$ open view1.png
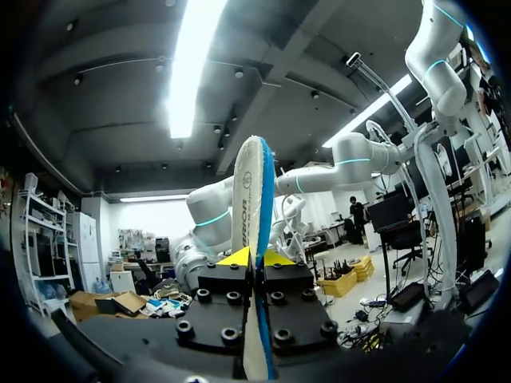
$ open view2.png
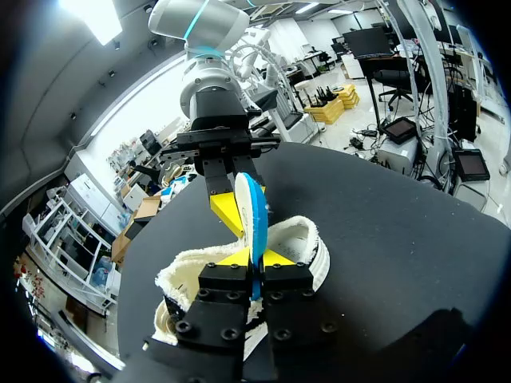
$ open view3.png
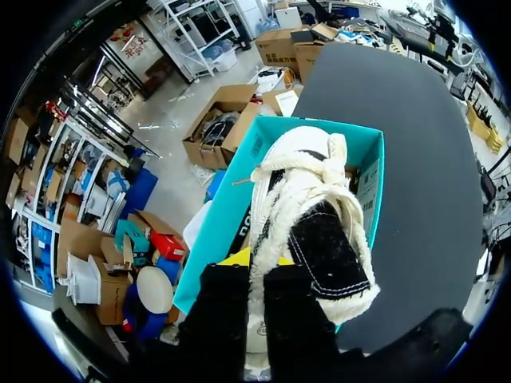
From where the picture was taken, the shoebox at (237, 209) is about 0.29 metres away.
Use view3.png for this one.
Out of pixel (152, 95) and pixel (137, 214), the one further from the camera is pixel (152, 95).
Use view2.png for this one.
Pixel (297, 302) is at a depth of 0.06 metres.
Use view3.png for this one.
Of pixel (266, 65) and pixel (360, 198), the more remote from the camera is pixel (266, 65).
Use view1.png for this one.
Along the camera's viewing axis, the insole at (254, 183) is 0.11 metres out.
